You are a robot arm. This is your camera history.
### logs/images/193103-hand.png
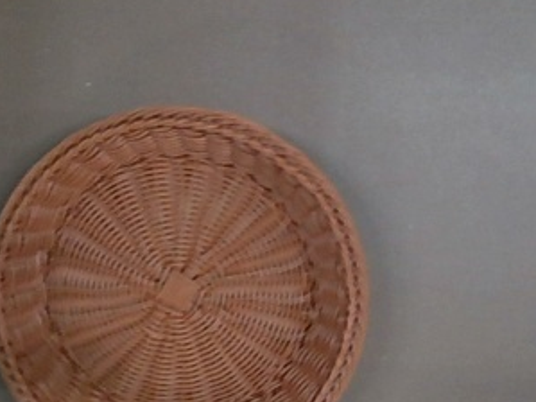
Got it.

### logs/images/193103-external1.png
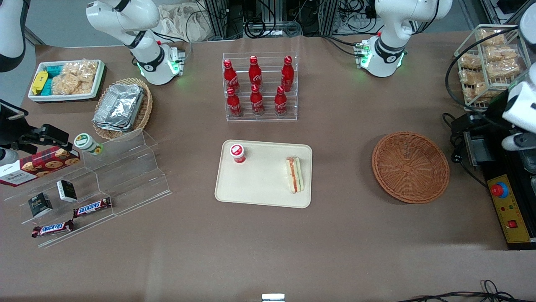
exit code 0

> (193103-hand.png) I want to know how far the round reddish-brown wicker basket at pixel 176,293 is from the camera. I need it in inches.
21.8 inches
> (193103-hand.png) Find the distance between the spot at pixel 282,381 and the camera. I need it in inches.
21.9 inches
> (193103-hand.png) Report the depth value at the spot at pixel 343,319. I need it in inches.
20.9 inches
